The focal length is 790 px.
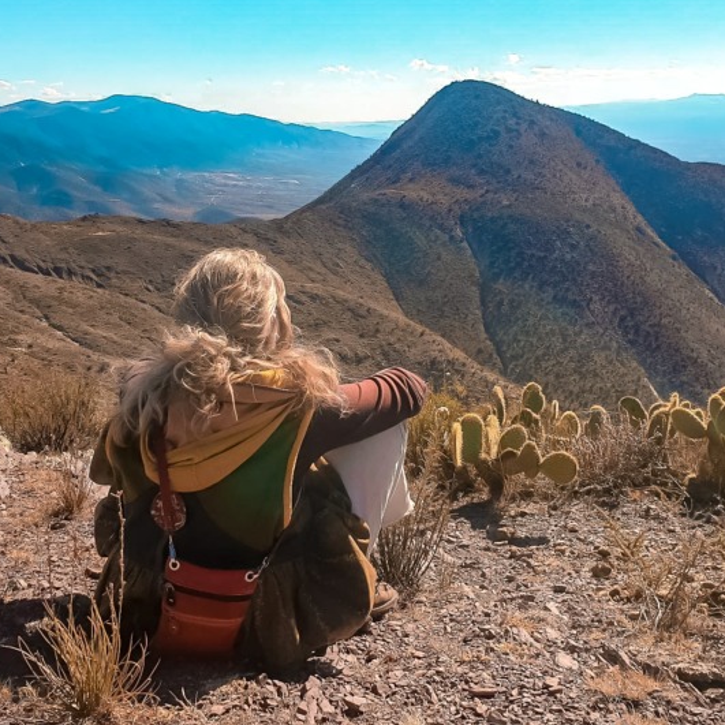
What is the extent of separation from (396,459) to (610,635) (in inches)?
43.5

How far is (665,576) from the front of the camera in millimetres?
3407

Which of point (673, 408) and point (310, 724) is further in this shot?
point (673, 408)

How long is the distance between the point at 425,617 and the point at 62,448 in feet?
12.8

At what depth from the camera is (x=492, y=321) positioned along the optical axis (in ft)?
151

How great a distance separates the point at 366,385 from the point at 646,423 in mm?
3567

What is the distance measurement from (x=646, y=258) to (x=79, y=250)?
119 ft

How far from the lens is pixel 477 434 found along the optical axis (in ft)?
16.7

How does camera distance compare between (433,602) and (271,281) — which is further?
(433,602)

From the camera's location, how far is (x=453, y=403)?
7.31 metres

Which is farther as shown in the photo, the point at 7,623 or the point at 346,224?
the point at 346,224

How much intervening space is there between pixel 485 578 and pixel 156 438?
6.54 ft

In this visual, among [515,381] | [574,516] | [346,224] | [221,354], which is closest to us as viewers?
[221,354]

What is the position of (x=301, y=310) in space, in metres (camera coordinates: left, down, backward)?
(3.07, -2.61, -39.54)

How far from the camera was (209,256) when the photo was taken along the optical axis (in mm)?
2397

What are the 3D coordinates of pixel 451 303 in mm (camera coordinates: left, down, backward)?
(-5441, -3600, -47981)

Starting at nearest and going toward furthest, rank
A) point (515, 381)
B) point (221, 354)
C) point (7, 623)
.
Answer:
point (221, 354) < point (7, 623) < point (515, 381)

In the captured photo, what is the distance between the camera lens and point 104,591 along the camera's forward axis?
2620 millimetres

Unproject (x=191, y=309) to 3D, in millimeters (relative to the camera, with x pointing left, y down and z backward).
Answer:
(504, -158, -2346)

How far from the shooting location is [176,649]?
8.35 feet

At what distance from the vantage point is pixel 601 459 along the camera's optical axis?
514 centimetres

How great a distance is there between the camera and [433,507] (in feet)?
14.8

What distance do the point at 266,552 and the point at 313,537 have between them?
0.18 metres
